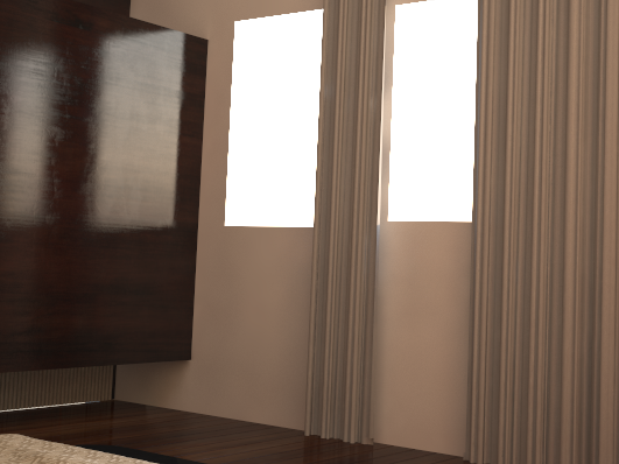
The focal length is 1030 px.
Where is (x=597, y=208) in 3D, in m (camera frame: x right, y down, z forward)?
(1.19, -0.10, 4.25)

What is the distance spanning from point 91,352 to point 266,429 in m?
0.95

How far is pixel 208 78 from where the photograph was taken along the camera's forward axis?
5760mm

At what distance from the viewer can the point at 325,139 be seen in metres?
5.17

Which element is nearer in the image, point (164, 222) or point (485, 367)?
point (485, 367)

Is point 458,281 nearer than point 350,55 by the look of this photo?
Yes

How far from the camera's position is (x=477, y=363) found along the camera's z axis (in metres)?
4.56

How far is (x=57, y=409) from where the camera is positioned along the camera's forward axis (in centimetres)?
558

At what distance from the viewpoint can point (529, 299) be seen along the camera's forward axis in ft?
14.6

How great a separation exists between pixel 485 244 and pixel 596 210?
1.70ft

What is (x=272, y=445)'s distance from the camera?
4.76m

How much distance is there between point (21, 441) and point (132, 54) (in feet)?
10.5

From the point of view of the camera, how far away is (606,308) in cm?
420

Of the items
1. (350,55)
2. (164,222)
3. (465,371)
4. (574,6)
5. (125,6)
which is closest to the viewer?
(574,6)

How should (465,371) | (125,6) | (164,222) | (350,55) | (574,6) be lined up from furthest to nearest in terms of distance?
1. (125,6)
2. (164,222)
3. (350,55)
4. (465,371)
5. (574,6)

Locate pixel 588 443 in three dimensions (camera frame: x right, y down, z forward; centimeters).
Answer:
(114, 86, 429)

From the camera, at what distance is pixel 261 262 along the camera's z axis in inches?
215

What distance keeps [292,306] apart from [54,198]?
131 centimetres

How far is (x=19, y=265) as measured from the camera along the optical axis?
4.80m

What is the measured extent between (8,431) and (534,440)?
7.77 ft

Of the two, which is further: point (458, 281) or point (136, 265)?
point (136, 265)

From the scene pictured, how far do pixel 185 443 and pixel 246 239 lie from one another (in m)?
1.23

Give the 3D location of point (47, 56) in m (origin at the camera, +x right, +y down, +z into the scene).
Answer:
(-1.25, -0.84, 4.89)
